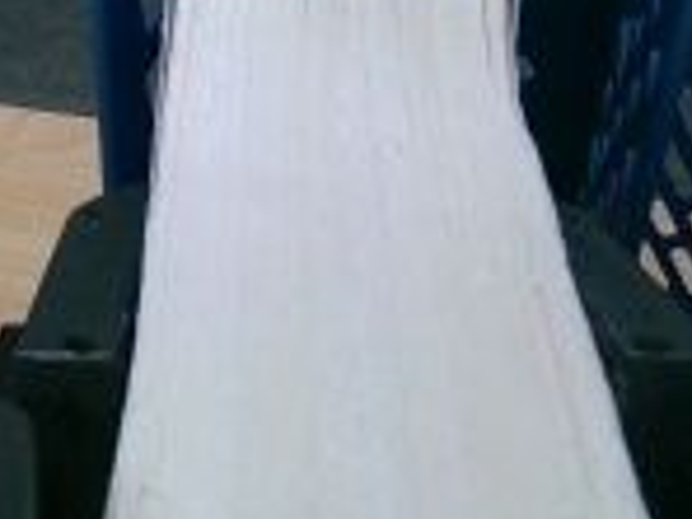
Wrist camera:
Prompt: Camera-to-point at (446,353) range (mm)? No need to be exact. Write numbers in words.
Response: Eighty-one millimetres

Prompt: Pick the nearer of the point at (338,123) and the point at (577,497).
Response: The point at (577,497)

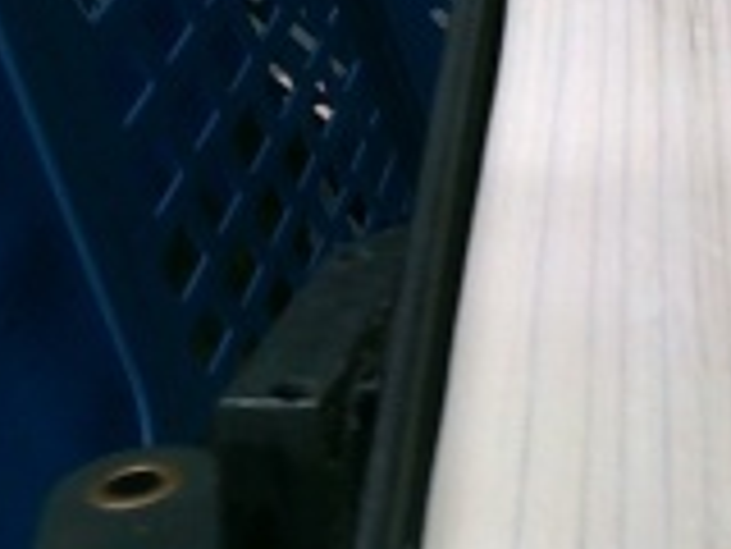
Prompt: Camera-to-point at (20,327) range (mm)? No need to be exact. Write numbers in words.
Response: Two hundred thirty millimetres

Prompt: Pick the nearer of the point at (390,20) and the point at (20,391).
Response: The point at (20,391)

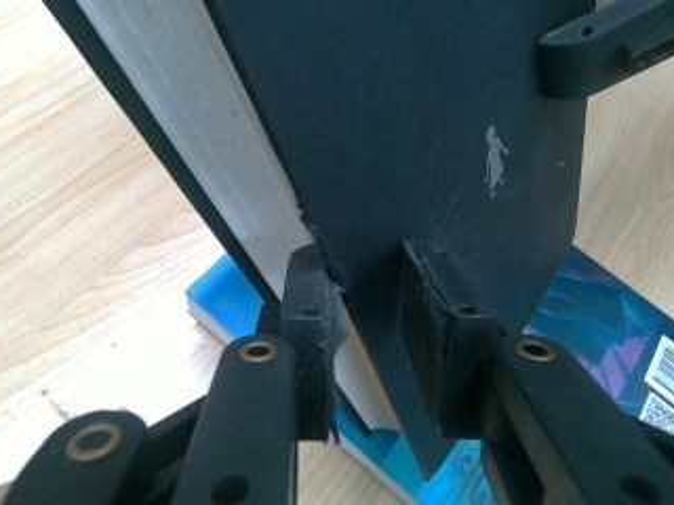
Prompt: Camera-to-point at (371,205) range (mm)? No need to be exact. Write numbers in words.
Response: Ninety-one millimetres

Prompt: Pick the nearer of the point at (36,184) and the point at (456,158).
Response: The point at (456,158)

